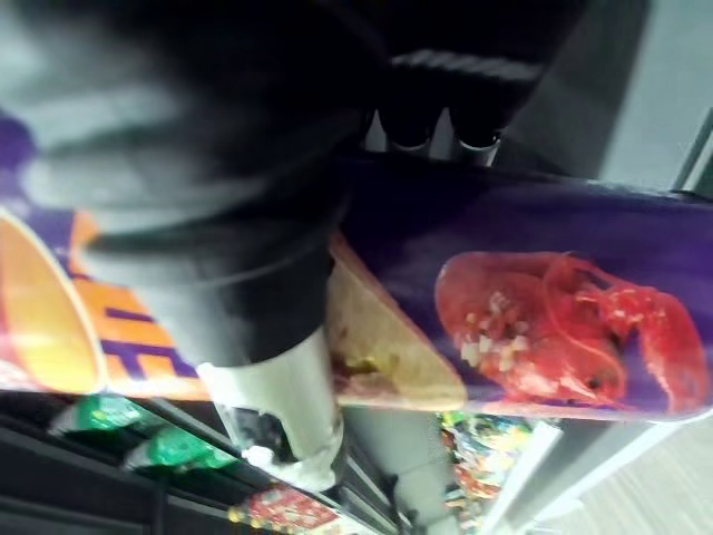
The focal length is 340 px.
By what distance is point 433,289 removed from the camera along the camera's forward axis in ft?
0.28

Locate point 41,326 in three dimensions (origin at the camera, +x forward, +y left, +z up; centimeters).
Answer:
(8.0, 7.4, -1.1)

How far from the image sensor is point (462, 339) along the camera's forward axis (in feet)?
0.28

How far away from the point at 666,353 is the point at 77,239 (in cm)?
15.0

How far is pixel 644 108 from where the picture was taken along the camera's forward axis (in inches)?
9.05

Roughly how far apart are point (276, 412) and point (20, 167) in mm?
69

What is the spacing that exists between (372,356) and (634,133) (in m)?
0.28

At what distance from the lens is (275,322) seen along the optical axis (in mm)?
62

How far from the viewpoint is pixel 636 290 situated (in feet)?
0.29

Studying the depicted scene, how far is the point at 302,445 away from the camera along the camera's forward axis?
7.4cm

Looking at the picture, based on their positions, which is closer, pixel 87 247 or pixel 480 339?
pixel 87 247

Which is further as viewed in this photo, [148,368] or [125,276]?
[148,368]

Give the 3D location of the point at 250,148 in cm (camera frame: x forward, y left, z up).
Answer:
(4.6, 1.4, 1.8)

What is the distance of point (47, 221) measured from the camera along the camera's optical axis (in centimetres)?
7.2

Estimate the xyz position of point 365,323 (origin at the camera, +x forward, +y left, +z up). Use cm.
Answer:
(8.5, -0.4, -1.1)

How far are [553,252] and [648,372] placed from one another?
45 millimetres

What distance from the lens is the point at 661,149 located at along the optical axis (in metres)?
0.23

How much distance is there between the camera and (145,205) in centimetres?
4.8

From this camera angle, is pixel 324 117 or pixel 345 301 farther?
pixel 345 301

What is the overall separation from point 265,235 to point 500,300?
0.203ft

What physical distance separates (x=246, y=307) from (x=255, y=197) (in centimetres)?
2.0
